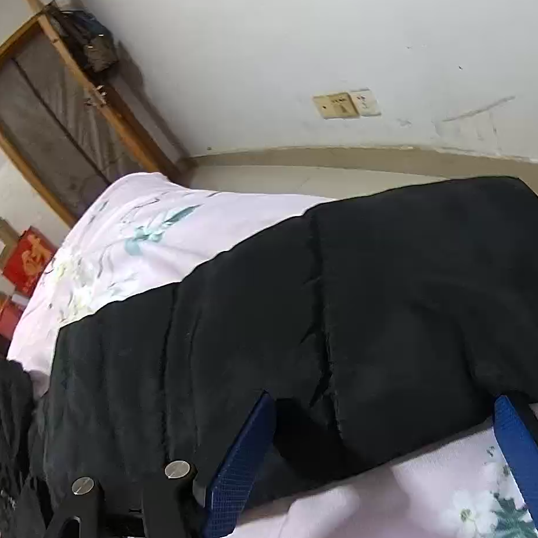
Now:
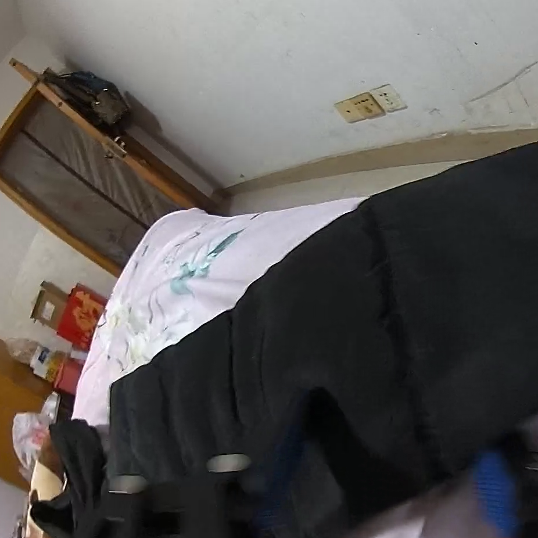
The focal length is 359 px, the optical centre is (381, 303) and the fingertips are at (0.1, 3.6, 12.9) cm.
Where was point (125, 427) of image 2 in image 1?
[65, 373]
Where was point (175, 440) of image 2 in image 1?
[105, 396]
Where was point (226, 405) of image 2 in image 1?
[155, 372]
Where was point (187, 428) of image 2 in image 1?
[118, 387]
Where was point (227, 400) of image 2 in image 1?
[157, 368]
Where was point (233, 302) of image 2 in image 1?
[179, 275]
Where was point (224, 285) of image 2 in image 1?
[174, 253]
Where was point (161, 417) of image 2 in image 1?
[96, 371]
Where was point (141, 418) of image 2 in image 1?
[79, 368]
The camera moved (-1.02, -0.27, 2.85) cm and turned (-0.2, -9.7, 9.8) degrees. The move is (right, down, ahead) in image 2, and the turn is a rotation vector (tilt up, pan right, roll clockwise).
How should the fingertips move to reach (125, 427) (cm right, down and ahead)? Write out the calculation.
Match in image 1: (65, 373)
Lens distortion: too large to triangulate
Depth by eye ≈ 17.6 cm
Right of the camera ≈ -16.4 cm
Down from the camera ≈ 7.9 cm
Offset = (right, down, depth) − fingertips = (-16.4, 7.9, 17.6) − (0.1, 3.6, 12.9) = (-16.5, 4.3, 4.7) cm
Is that point where the fingertips would close? no
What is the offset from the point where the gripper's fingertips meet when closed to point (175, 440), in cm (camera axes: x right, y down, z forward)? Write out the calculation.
Match in image 1: (105, 396)
Lens distortion: too large to triangulate
Depth by eye ≈ 15.4 cm
Right of the camera ≈ -10.8 cm
Down from the camera ≈ 7.1 cm
Offset = (right, down, depth) − fingertips = (-10.8, 7.1, 15.4) − (0.1, 3.6, 12.9) = (-10.9, 3.5, 2.5) cm
Is that point where the fingertips would close? no
